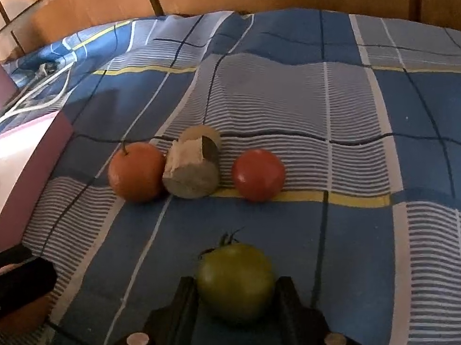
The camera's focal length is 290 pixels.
### A helper must lay a rope straight from the camera to one object. Which requires the longest rope, the cut pale chunk or the green tomato at (236, 282)?
[1] the cut pale chunk [2] the green tomato
1

### Would it be accurate to say the cut pale chunk is farther from the camera than the green tomato at (236, 282)?
[1] no [2] yes
2

### Discarding the one that sits lower in the picture, which of the green tomato at (236, 282) or the cut pale chunk is kept?
[1] the green tomato [2] the cut pale chunk
2

### If the gripper ignored the item closer to the image's bottom edge, which of the cut pale chunk or the green tomato at (236, 282) would it pick?
[1] the green tomato [2] the cut pale chunk
2

